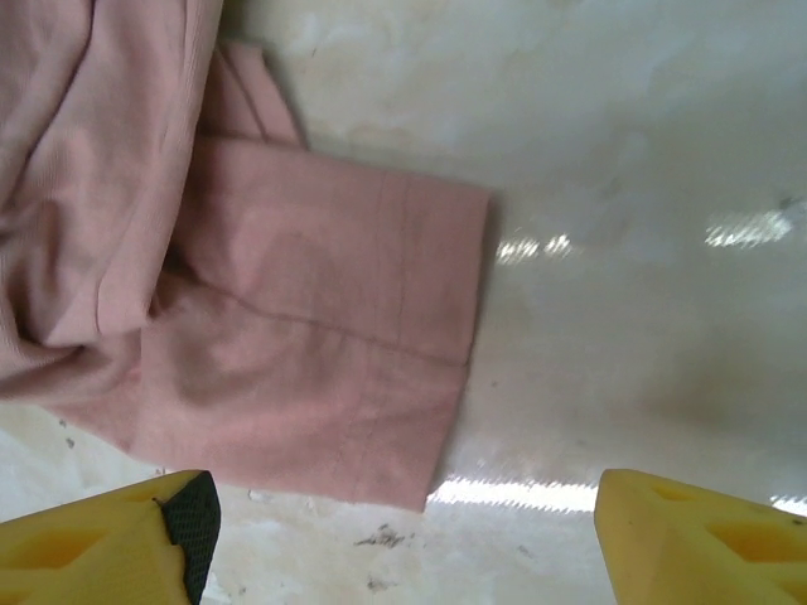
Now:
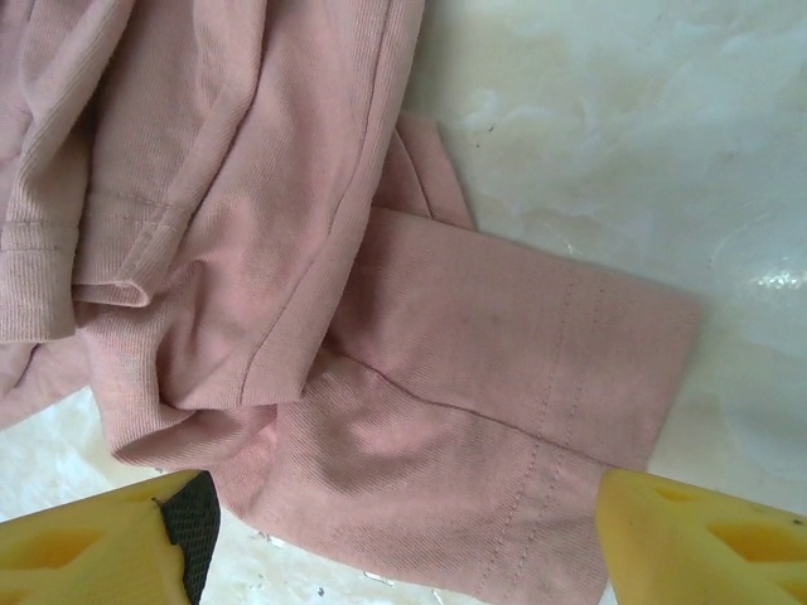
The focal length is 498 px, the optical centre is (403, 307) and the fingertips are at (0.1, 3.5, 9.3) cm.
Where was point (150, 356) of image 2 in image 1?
[1, 292]
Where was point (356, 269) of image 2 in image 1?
[200, 197]
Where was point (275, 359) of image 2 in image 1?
[119, 284]
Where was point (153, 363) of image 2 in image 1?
[4, 299]
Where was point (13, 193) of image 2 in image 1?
out of view
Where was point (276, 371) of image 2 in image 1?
[122, 295]
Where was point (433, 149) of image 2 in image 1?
[259, 76]
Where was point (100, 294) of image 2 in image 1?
out of view
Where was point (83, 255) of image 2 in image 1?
out of view
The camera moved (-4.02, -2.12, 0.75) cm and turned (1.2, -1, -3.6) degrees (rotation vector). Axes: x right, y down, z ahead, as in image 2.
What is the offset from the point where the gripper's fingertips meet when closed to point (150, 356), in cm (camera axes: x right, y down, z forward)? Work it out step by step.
Same point in image 1: (1, 292)
Lens distortion: small
Without the rotation = (1, 292) rotated by (-1.2, 1, 3.6) degrees = (17, 278)
Parallax in x = 17 - 150 = -133 px
Pixels from centre = 17 - 403 = -386 px
Depth = (focal length · move right - pixels from centre · move ahead) / parallax = (498 · (-4.02) - (-386) · 0.75) / (-133) = (-2001.96 - (-289.5)) / (-133) = -1712.46 / (-133) = 12.9 cm
Right of the camera = (x - centre x) · depth / focal length = (150 - 403) · 12.9 / 498 = -6.6 cm
Down from the camera = (y - centre y) · depth / focal length = (356 - 307) · 12.9 / 498 = 1.3 cm
From the fingertips = (right, down, depth) - fingertips = (-6.6, 1.3, 12.9) - (0.1, 3.5, 9.3) = (-6.7, -2.2, 3.6) cm
If I closed now, would that point be between the fingertips? no
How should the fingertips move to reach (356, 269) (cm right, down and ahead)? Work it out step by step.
Same point in image 1: (200, 197)
Lens distortion: small
Without the rotation = (200, 197) rotated by (-1.2, 1, 3.6) degrees = (218, 196)
Parallax in x = 218 - 356 = -138 px
Pixels from centre = 218 - 403 = -185 px
Depth = (focal length · move right - pixels from centre · move ahead) / parallax = (498 · (-4.02) - (-185) · 0.75) / (-138) = (-2001.96 - (-138.75)) / (-138) = -1863.21 / (-138) = 13.5 cm
Right of the camera = (x - centre x) · depth / focal length = (356 - 403) · 13.5 / 498 = -1.3 cm
Down from the camera = (y - centre y) · depth / focal length = (269 - 307) · 13.5 / 498 = -1.0 cm
From the fingertips = (right, down, depth) - fingertips = (-1.3, -1.0, 13.5) - (0.1, 3.5, 9.3) = (-1.4, -4.5, 4.2) cm
If I closed now, would that point be between the fingertips? no
